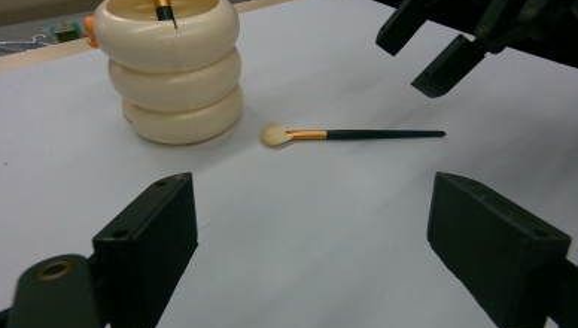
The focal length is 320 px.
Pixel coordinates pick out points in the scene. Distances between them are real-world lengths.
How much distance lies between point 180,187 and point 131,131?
22.3cm

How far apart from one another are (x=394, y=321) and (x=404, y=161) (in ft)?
0.447

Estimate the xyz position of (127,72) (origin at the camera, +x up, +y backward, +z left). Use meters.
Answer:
(0.064, -0.225, 0.113)

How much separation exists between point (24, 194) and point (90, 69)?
18.6cm

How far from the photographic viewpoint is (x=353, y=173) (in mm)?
257

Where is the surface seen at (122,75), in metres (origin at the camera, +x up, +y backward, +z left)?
(0.063, -0.228, 0.117)

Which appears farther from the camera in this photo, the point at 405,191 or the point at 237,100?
the point at 237,100

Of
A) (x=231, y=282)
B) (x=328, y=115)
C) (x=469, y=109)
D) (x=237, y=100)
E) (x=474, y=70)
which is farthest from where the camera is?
(x=474, y=70)

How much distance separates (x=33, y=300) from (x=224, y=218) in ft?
0.545

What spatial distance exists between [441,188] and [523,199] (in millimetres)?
206

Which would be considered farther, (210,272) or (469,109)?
(469,109)

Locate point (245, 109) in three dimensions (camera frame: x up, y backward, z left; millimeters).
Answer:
(53, -314, 43)

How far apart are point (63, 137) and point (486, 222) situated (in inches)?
12.15

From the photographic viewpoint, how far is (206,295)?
7.05 inches

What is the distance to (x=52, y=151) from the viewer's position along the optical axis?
25.8 centimetres

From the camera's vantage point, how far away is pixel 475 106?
34.0 centimetres

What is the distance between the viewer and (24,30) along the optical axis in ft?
6.103

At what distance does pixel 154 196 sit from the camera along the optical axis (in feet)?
0.270

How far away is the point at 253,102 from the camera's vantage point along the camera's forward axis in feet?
1.063

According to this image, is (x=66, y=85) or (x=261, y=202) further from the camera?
(x=66, y=85)

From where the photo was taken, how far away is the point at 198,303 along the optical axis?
0.176 m

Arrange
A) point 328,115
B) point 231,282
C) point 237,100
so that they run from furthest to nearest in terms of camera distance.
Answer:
point 328,115 → point 237,100 → point 231,282

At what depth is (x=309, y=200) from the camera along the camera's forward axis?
0.235 meters
